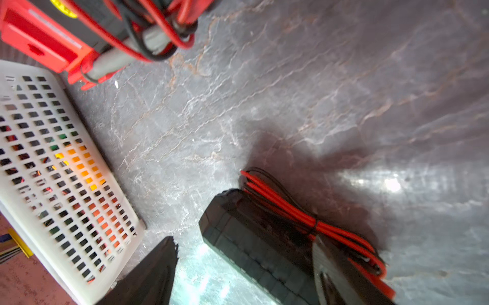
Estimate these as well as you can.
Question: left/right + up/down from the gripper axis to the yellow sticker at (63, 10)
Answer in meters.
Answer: left: 0.098 m and up: 0.110 m

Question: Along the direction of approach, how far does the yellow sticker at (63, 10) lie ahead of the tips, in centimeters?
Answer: approx. 5.1 cm

